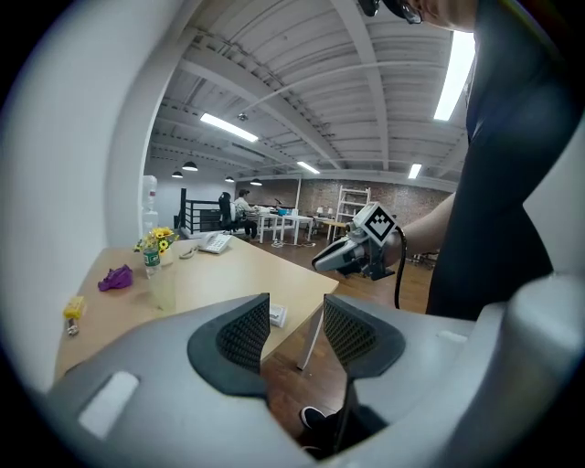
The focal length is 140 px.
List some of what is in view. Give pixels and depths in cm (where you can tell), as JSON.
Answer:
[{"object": "cup", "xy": [163, 286]}, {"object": "block", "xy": [276, 315], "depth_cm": 36.1}]

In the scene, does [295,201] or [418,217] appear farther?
[295,201]

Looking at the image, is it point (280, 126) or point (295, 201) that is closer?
point (280, 126)

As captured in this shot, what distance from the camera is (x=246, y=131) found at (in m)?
2.196

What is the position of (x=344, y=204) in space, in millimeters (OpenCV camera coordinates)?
(1848, -1008, 4873)

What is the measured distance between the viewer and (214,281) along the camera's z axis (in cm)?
49.8

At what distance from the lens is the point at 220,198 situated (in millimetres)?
2746

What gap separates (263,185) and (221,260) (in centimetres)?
561.3

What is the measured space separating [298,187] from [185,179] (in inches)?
181.14

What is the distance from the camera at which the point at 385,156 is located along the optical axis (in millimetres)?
2915

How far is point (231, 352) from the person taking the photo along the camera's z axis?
5.4cm

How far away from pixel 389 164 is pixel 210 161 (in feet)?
21.916

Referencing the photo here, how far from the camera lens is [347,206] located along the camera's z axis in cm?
481.3

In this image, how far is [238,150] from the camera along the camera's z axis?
3.927 meters

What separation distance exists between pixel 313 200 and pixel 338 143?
2488 millimetres

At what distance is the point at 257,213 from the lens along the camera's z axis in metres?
3.463

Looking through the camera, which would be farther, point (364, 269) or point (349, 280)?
point (349, 280)

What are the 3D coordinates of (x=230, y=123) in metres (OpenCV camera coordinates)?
(-1.091, -1.864, 1.904)
